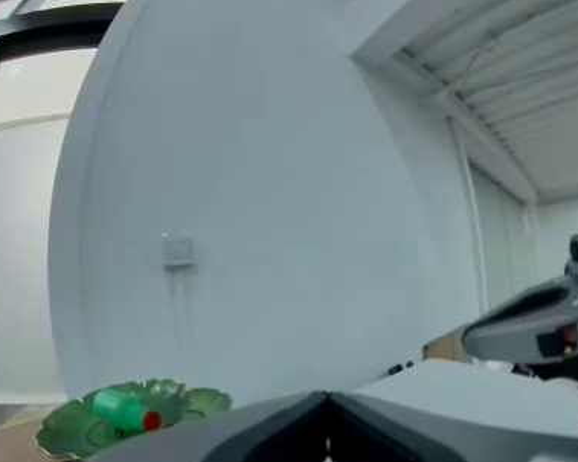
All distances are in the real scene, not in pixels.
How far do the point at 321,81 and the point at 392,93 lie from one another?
0.604 meters

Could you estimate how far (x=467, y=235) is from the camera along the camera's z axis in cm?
144.2

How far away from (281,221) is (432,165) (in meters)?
1.193

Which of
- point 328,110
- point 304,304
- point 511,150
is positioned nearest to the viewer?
point 304,304

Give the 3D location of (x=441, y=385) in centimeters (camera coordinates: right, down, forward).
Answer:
(47.1, 46.5, 51.4)

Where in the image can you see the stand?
[66, 432]

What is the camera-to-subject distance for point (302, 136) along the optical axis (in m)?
0.921

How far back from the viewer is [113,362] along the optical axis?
47.9 centimetres

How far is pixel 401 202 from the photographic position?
3.638ft

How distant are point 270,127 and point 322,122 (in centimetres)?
25.7

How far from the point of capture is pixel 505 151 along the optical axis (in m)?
2.272

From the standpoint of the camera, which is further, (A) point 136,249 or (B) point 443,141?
(B) point 443,141

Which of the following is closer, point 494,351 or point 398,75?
point 494,351

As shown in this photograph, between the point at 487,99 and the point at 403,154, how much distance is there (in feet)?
5.001

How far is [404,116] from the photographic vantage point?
1.339 meters

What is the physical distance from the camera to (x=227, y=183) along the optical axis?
74.8 cm

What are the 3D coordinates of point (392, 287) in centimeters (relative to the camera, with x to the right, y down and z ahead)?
(46.7, 24.5, 95.0)

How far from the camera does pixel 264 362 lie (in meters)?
0.645
